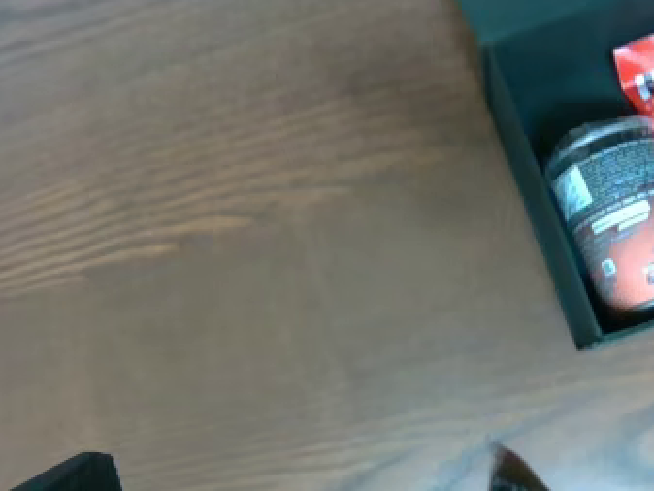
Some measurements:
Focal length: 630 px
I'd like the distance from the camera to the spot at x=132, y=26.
53 cm.
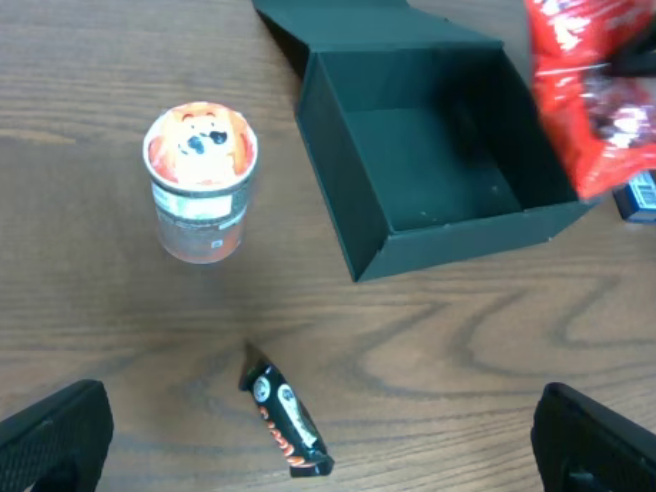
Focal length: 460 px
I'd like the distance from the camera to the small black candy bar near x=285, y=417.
29 cm.
